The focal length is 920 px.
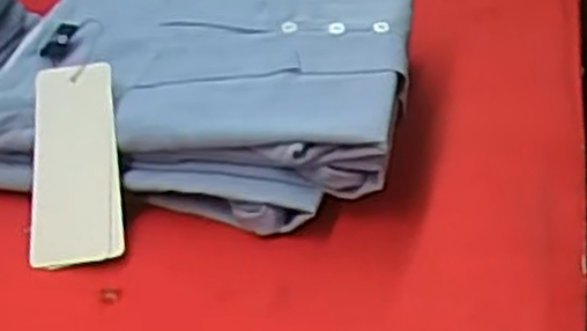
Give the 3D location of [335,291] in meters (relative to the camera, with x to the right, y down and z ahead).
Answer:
(0.023, 0.069, 0.507)

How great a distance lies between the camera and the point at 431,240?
555mm

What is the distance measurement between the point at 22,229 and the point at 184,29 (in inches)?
6.38

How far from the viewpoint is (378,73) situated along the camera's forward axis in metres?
0.556

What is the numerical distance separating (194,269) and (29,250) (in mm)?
95

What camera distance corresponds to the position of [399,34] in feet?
1.926

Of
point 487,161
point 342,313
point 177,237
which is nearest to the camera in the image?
point 342,313

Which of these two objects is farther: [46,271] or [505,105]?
[505,105]

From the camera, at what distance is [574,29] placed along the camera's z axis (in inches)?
29.08

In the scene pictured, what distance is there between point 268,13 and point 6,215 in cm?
20.3

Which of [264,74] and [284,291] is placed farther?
[264,74]

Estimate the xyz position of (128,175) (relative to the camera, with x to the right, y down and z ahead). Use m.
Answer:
(-0.096, 0.006, 0.556)

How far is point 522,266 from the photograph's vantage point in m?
0.541

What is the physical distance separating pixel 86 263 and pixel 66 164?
60 millimetres

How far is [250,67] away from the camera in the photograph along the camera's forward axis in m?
0.578

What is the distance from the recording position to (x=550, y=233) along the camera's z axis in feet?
1.834

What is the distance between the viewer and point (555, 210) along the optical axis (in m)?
0.573

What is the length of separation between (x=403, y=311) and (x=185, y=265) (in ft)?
0.412

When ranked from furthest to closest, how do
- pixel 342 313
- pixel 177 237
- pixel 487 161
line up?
pixel 487 161 → pixel 177 237 → pixel 342 313

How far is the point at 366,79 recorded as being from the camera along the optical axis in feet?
1.816

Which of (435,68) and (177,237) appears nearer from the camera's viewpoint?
(177,237)

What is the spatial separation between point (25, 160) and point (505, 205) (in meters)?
0.294

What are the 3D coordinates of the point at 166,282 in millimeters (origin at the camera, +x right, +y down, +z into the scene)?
(-69, 64, 516)
